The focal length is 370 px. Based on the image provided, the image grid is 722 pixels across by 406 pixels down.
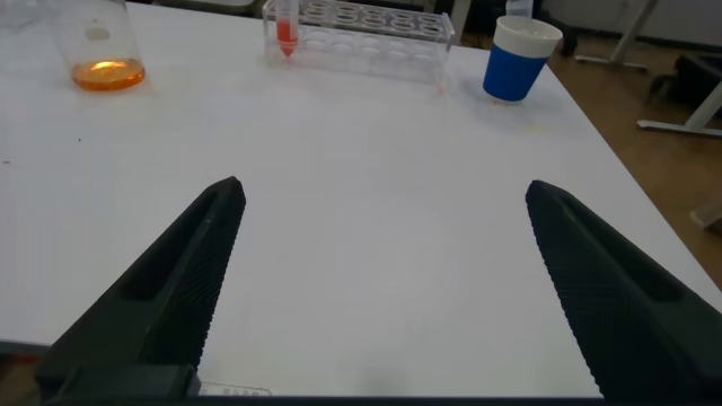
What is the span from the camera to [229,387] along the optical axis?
0.205 m

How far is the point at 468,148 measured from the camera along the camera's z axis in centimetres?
40.2

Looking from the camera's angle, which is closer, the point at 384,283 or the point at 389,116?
the point at 384,283

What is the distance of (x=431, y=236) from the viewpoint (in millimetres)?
304

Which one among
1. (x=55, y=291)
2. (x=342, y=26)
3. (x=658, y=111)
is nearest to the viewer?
(x=55, y=291)

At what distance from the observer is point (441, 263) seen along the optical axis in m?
0.284

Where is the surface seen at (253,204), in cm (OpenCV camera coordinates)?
(-8.8, -0.2, 30.8)

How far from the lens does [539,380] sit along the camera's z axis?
22.6 cm

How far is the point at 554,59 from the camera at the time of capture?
8.885 feet

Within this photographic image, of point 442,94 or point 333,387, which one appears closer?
point 333,387

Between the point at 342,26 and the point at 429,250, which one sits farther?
the point at 342,26

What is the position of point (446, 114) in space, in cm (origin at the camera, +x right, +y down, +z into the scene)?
(10.9, -11.4, 45.1)

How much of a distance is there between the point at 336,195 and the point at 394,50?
274 mm

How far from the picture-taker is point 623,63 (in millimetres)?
2763

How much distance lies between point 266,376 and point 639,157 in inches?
87.40

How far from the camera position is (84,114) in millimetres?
375

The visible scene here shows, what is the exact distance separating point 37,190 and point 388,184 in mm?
293

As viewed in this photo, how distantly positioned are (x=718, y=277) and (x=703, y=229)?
271mm

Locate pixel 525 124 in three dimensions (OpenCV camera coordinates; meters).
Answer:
(0.207, -0.102, 0.451)

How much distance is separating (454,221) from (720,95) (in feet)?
7.997

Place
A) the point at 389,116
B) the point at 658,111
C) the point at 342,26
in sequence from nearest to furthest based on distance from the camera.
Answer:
the point at 389,116 < the point at 342,26 < the point at 658,111

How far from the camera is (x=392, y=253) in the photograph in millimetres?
286

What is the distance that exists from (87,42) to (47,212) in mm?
204
